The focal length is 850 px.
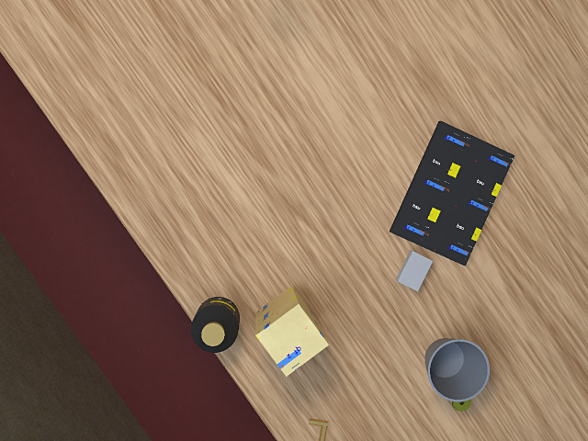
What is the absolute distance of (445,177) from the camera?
49.76 inches

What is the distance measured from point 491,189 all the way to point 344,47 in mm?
305

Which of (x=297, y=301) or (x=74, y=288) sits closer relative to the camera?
(x=297, y=301)

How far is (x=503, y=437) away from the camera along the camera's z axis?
1.295 meters

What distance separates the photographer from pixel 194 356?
195.3 cm

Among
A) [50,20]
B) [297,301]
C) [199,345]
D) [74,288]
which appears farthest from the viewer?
[74,288]

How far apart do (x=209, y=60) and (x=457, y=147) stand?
38.9 cm

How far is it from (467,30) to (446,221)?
29.0 cm

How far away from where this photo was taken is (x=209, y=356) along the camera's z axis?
1955 mm

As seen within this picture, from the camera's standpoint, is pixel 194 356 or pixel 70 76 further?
pixel 194 356

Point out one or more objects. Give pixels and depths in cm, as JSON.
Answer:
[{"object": "bottle", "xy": [216, 324], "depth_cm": 111.9}, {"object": "box", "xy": [289, 331], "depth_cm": 106.3}, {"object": "book", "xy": [452, 193], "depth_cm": 126.5}, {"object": "cup", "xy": [457, 368], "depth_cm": 128.4}]

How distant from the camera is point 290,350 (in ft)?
3.490

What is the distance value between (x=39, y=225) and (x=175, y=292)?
77.6 cm

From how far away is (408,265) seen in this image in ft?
4.120

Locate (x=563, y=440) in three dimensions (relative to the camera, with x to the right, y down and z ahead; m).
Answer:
(0.416, 0.340, 1.299)

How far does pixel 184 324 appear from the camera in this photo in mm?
1950

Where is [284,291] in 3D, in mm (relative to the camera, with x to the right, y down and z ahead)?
(-14, 106, 1267)

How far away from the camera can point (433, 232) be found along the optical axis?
1.266 m
